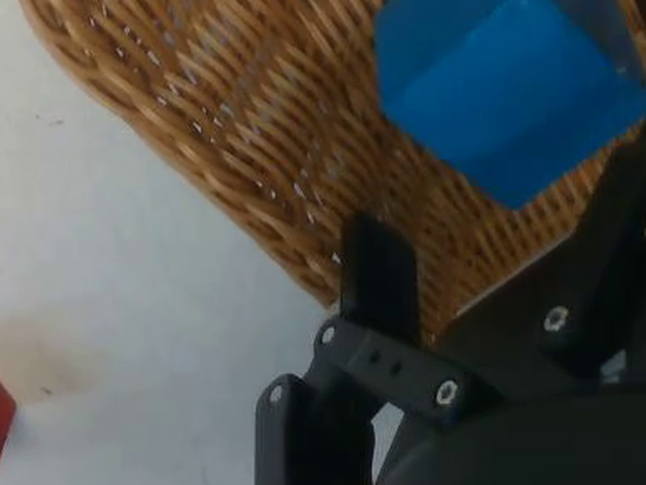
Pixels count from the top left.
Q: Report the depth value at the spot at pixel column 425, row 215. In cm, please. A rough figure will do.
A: ~33 cm
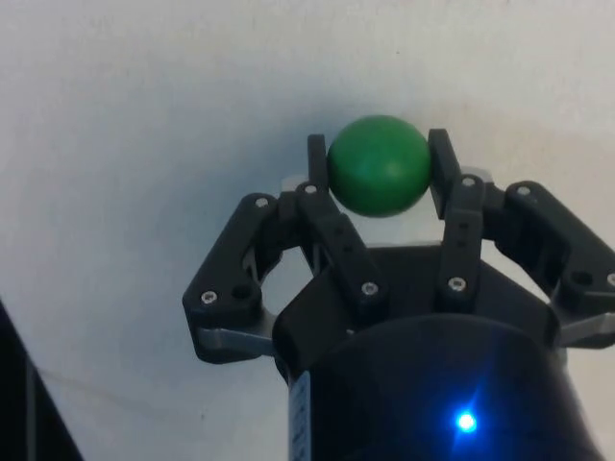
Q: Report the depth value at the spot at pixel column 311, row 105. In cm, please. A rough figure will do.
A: ~30 cm
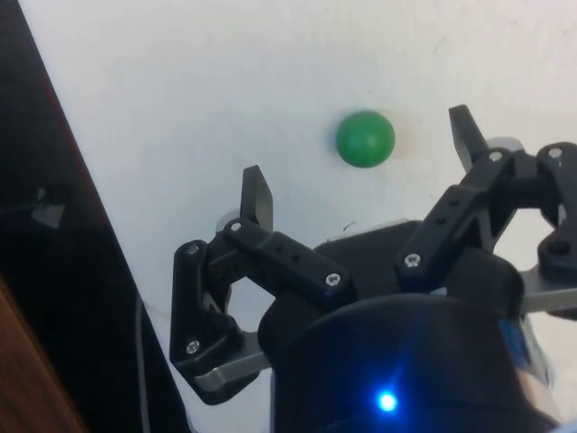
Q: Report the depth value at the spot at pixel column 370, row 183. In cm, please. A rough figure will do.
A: ~46 cm
